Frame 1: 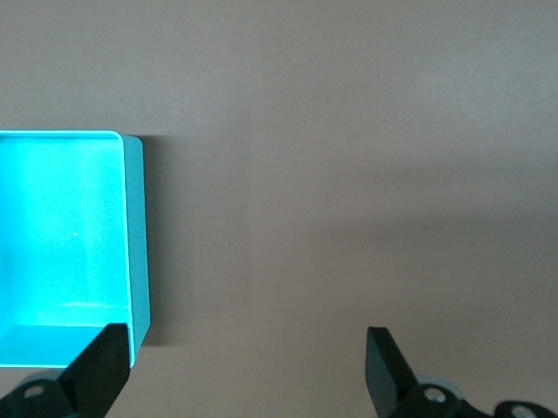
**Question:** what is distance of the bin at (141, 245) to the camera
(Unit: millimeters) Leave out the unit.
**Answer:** 591

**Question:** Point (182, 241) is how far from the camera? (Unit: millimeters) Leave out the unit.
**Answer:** 618

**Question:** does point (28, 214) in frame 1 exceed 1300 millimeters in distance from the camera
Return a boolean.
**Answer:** False

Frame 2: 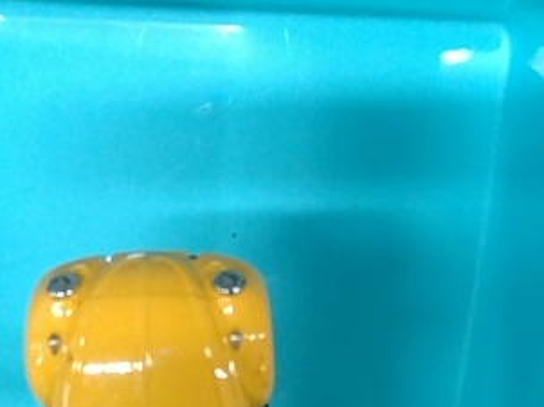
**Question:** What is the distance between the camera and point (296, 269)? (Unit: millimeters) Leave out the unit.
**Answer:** 258

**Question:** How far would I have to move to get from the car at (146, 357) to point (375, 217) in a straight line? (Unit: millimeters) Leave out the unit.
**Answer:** 147

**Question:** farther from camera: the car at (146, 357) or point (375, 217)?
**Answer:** point (375, 217)

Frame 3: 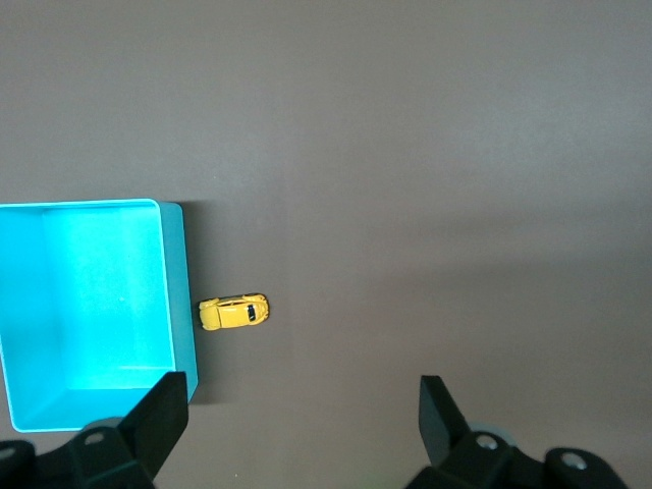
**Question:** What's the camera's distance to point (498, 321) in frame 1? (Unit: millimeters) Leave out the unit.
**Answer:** 642

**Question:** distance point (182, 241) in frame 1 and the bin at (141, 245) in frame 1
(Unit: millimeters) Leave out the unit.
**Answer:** 61

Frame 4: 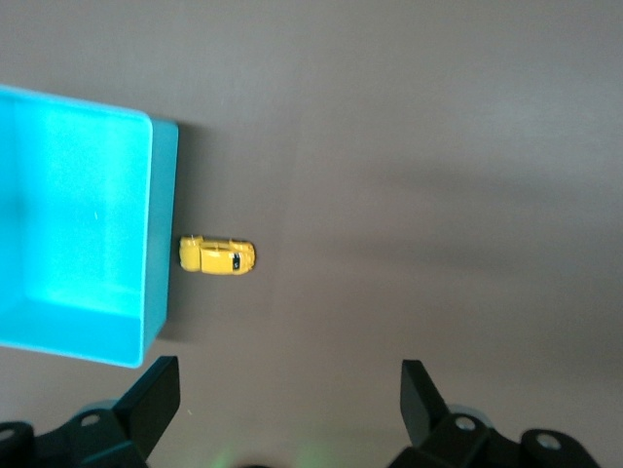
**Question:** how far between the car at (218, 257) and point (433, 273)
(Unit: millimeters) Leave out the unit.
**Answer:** 306

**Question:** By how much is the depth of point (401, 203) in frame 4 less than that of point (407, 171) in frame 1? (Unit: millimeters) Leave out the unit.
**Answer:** 80

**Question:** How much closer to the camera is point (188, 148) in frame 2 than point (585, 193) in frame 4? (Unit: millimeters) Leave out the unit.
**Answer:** 254

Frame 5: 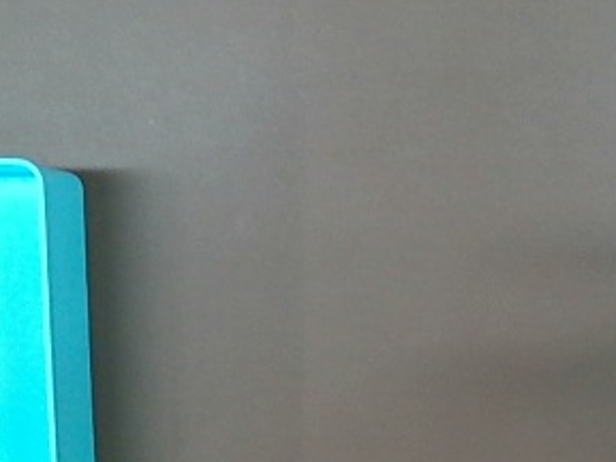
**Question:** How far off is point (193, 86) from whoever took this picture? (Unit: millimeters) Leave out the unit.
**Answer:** 599

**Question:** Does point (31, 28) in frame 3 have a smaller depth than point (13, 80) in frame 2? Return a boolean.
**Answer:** False

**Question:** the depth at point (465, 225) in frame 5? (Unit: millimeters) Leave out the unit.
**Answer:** 594

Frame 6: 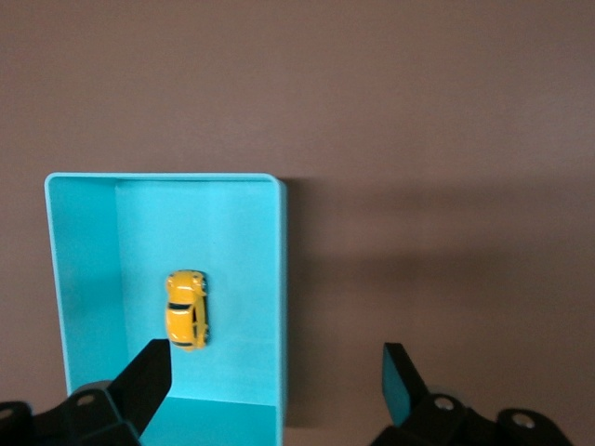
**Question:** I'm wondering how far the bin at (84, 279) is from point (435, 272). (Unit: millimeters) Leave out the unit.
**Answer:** 416

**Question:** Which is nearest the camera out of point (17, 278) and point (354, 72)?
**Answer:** point (354, 72)

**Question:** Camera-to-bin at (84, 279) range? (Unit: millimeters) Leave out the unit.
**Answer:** 420

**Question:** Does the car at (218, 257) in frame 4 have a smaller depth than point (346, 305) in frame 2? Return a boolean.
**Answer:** False

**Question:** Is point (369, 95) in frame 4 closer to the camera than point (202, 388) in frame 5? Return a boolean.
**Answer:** True

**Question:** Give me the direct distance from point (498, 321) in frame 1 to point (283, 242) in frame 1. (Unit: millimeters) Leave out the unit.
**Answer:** 363

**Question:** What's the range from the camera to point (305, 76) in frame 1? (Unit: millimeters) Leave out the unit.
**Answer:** 570

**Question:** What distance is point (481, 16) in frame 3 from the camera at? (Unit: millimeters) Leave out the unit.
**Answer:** 558

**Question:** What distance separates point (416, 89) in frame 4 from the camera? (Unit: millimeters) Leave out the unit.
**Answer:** 473

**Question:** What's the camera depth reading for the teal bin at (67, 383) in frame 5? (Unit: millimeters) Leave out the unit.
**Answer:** 562

